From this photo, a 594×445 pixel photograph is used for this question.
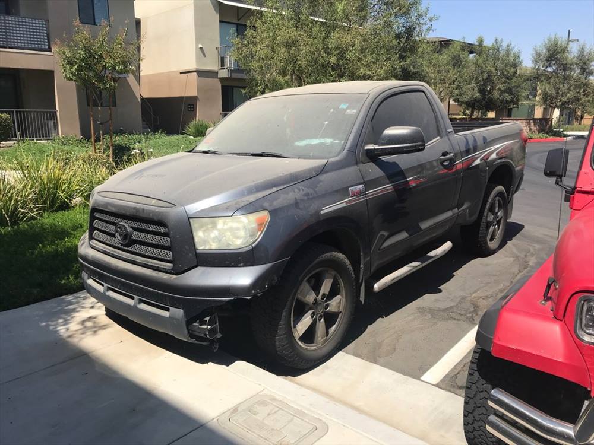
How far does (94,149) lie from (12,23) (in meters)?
9.30

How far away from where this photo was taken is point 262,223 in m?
3.27

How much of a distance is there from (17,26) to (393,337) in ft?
61.8

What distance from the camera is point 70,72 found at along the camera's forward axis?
39.3ft

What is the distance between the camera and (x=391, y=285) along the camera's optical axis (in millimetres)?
5574

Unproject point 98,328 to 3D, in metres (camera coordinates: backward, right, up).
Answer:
(-4.35, -1.69, -0.90)

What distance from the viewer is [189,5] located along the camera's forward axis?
78.1 feet

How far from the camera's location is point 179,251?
328 centimetres

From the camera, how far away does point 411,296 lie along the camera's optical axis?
5273 mm

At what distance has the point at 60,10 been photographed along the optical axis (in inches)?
727

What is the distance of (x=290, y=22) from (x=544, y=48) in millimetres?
26756

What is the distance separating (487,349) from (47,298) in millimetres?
4162

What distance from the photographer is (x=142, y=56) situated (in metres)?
25.6

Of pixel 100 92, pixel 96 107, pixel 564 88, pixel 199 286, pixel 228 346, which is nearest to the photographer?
pixel 199 286

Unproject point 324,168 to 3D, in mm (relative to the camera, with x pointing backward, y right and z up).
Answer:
(-3771, 200, 402)

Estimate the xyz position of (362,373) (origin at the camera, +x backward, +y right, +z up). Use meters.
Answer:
(-3.82, 0.49, -1.13)

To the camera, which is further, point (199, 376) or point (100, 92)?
point (100, 92)

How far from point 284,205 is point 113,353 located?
5.94 ft

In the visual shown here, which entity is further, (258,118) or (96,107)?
(96,107)

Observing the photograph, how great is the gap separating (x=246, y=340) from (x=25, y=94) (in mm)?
19839

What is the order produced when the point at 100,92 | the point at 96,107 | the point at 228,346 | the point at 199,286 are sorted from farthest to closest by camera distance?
the point at 96,107 → the point at 100,92 → the point at 228,346 → the point at 199,286

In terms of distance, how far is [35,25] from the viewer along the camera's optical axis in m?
18.1

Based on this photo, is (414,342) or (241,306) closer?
(241,306)
